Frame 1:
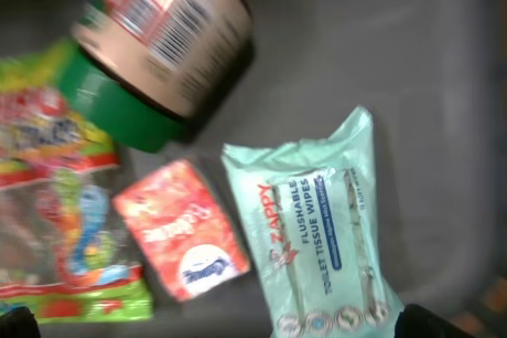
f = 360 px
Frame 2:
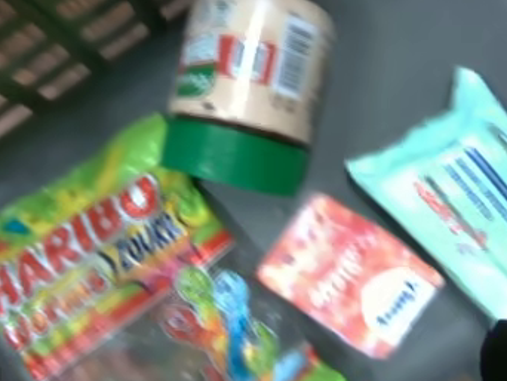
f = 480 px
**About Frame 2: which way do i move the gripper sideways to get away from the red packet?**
left

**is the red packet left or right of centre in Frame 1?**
left

